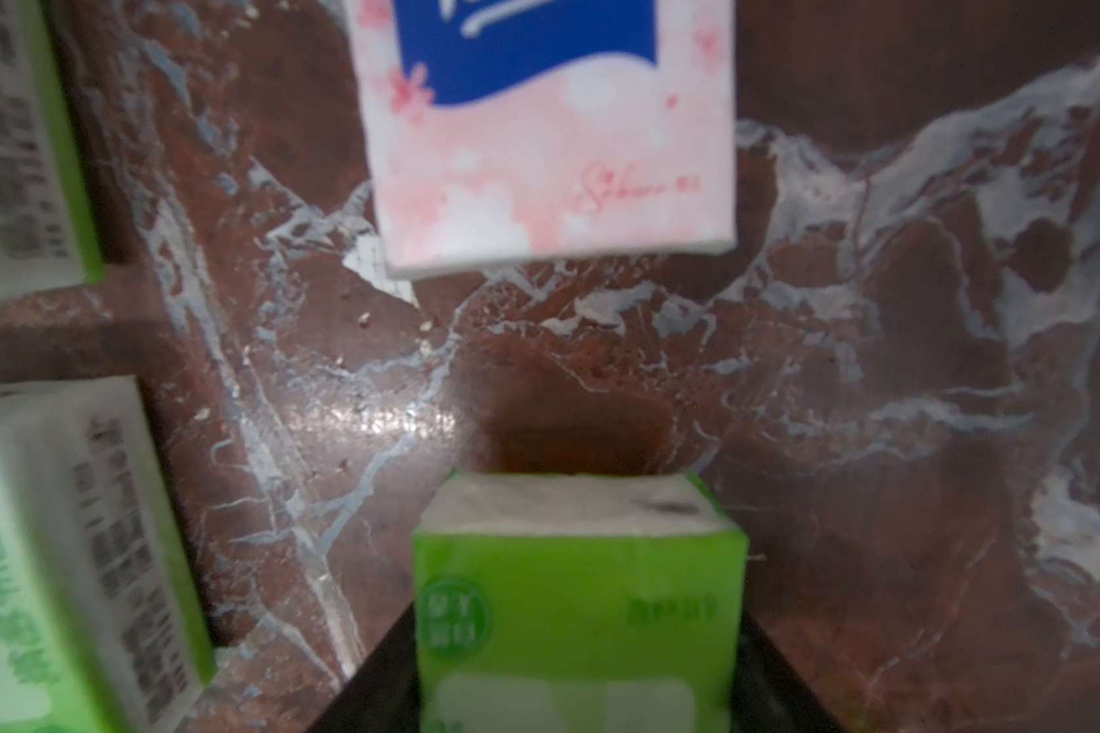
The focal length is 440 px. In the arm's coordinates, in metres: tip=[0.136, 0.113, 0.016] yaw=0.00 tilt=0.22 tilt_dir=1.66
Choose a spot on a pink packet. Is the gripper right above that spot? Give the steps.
Pink packet: pixel (549, 118)
Going straight down, the gripper lands at: (575, 551)
Gap right in the image: about -0.004 m
Gap up in the image: about 0.085 m
Image right, in the arm's axes = (cos(yaw), sin(yaw)) = (cos(0.00), sin(0.00)) = (1.000, 0.000)
Image up, in the arm's axes = (-sin(yaw), cos(yaw)) = (0.000, 1.000)
Move = gap right * image right + gap up * image up = -0.004 * (1.000, 0.000) + 0.085 * (0.000, 1.000) = (-0.004, 0.085) m
Target = tip + move = (0.136, 0.113) + (-0.004, 0.085) = (0.132, 0.198) m
Length of the move = sqrt((-0.004)^2 + 0.085^2) = 0.085 m
Lined up (within 0.02 m)? 0.085 >= 0.02, so no
